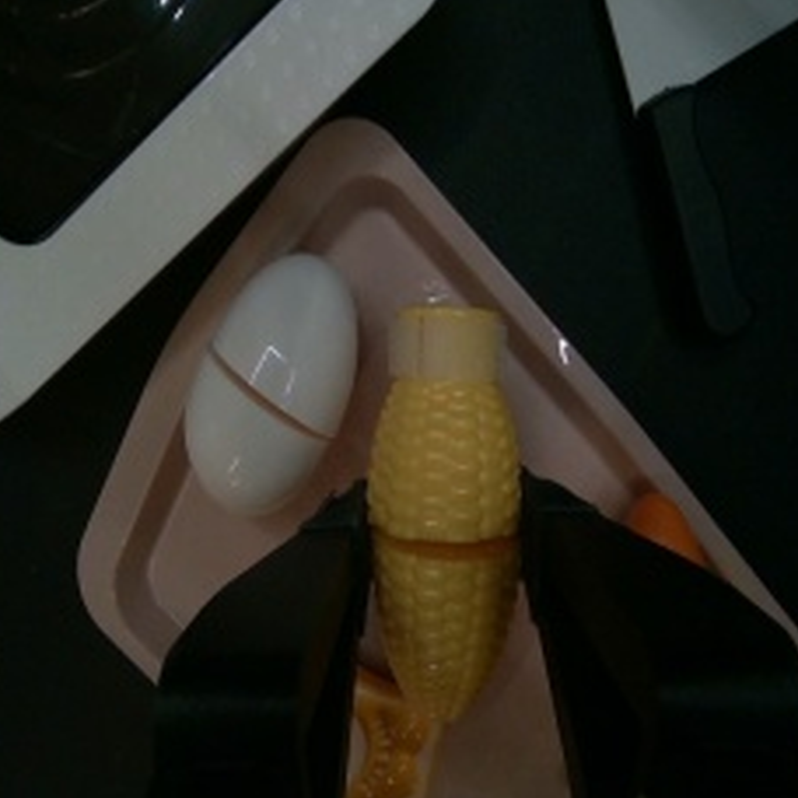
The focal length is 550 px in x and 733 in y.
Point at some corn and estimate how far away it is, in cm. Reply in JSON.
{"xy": [442, 600], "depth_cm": 12.0}
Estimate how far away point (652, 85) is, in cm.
16.1
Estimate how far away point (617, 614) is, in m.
0.081
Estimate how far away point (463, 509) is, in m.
0.119
